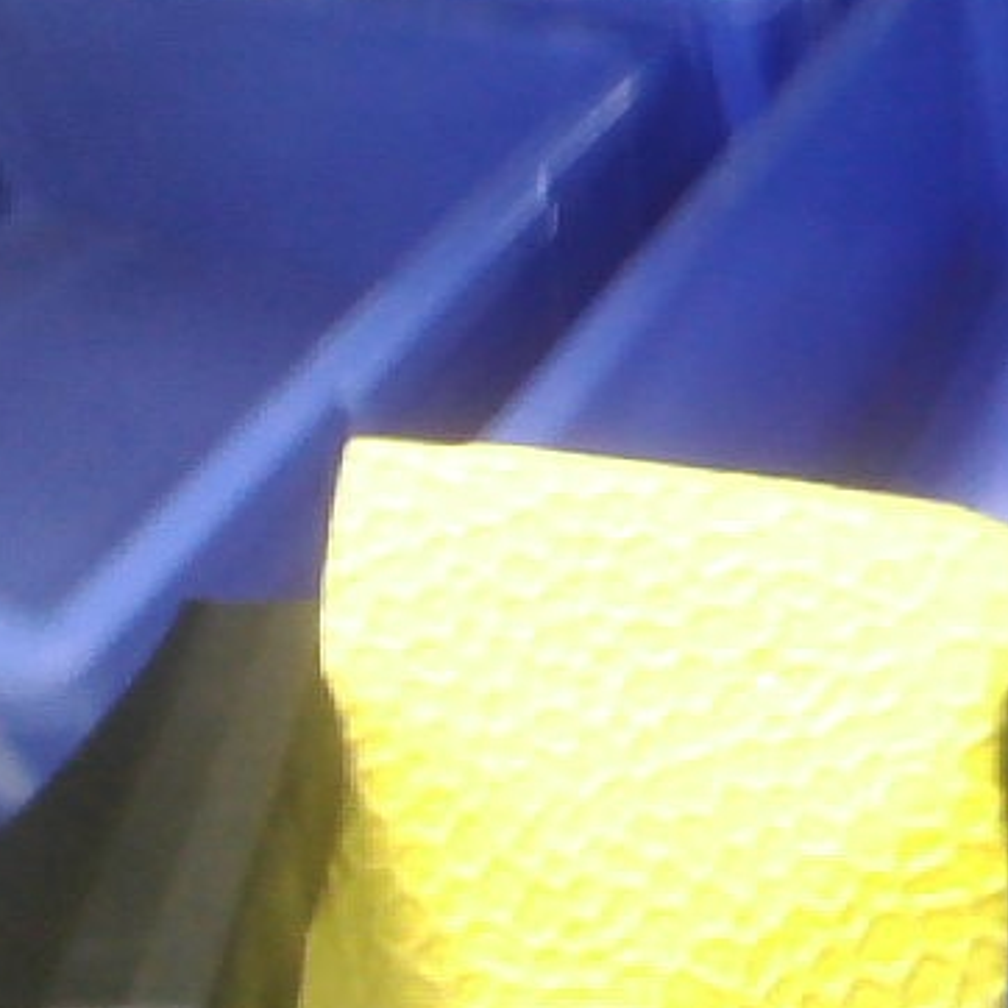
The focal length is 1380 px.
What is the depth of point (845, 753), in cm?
11.0
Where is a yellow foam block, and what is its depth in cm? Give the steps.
Location: (669, 764)
Edge pixels: (295, 730), (1003, 783)
Apparent span = √((1003 − 295)² + (783 − 730)²) = 710 px
Actual span ≈ 5.5 cm
Depth = focal length × actual span / apparent span = 1380 × 5.5 / 710 = 10.7 cm
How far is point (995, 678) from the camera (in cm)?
11.1
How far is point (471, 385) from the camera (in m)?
0.482
